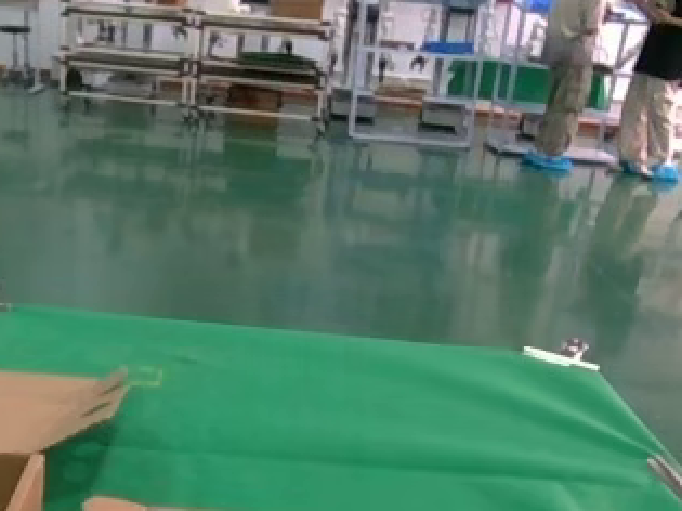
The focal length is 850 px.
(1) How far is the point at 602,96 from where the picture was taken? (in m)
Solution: 6.219 m
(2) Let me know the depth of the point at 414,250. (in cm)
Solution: 418.4 cm
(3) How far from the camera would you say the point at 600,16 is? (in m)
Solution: 5.646 m
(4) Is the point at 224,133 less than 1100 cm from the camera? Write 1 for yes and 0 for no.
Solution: 1
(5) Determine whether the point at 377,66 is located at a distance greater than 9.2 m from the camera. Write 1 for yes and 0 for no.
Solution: 0
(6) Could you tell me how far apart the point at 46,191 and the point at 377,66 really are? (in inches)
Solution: 115.1 in
